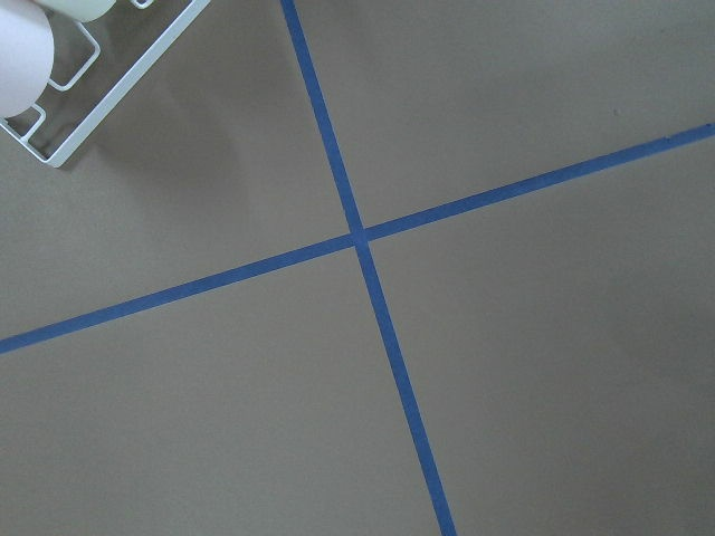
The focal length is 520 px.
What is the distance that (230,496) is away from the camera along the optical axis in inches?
14.65

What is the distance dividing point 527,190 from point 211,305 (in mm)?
246

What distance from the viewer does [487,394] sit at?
0.368 metres

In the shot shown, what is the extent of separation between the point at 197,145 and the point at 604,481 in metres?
0.380

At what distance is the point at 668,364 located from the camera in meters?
0.362

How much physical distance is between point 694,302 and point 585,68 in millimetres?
185

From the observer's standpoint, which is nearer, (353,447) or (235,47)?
(353,447)

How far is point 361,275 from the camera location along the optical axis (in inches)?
14.91

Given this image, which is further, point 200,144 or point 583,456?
point 200,144

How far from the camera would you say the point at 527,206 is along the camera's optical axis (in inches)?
14.79

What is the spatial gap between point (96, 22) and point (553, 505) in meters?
0.493

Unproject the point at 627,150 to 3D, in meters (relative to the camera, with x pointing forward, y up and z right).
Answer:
(0.375, 0.087, 0.194)

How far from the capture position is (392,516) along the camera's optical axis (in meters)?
0.365

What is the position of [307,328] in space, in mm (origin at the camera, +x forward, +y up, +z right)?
(378, -42, -37)

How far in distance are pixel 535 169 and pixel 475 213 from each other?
5.5 cm

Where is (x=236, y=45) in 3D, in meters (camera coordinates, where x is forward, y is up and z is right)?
(0.397, 0.173, -0.093)

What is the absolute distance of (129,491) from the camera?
37.6cm

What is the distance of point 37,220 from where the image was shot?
15.55 inches

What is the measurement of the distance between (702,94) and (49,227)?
494 mm

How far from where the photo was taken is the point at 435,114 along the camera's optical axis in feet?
1.261
